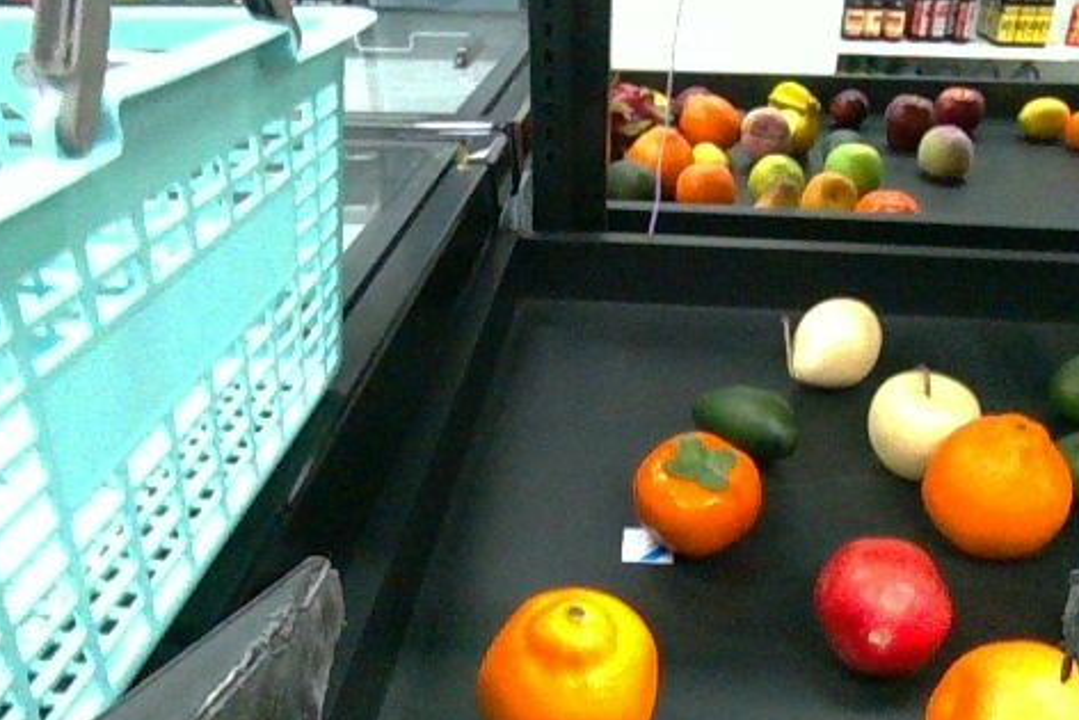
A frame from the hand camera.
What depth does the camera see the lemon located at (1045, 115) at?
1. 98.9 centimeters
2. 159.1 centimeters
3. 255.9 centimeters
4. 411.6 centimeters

2

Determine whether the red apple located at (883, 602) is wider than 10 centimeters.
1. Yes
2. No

2

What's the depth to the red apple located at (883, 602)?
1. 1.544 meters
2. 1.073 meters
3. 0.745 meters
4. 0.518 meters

4

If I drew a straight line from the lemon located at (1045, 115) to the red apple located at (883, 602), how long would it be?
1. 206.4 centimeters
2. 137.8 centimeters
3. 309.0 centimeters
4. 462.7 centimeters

2

